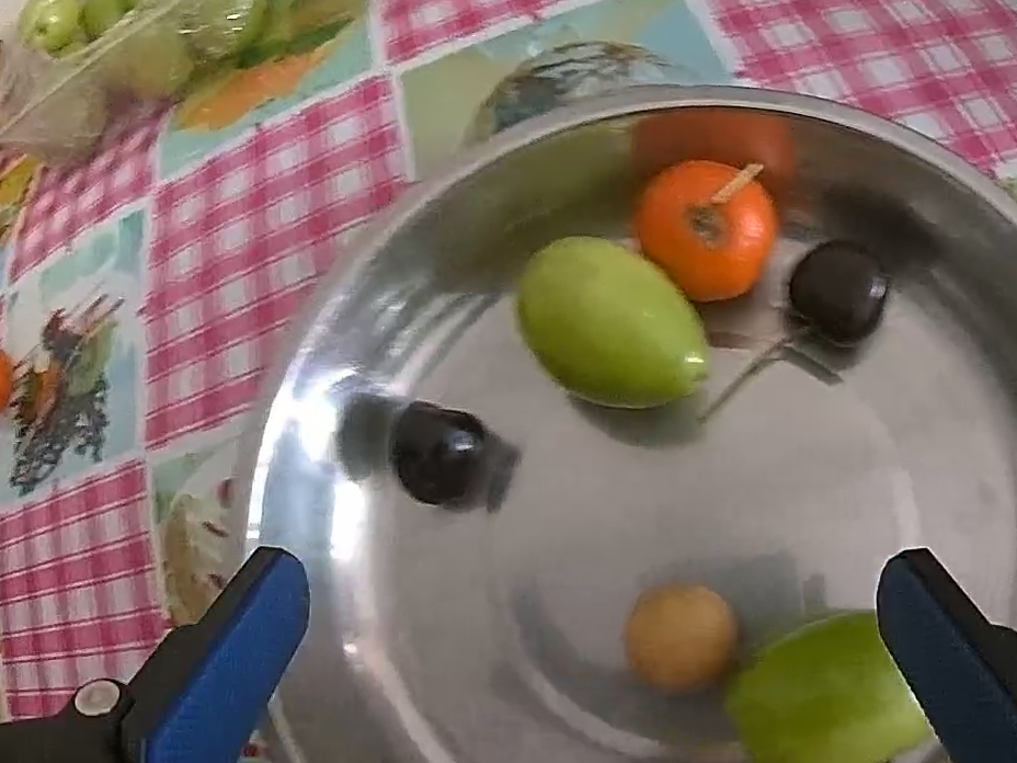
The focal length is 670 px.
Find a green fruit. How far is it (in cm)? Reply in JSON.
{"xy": [606, 322], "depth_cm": 15.2}
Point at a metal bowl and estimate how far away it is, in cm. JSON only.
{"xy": [460, 718], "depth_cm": 15.9}
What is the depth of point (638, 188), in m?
0.188
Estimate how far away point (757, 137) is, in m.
0.173
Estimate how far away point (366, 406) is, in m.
0.183
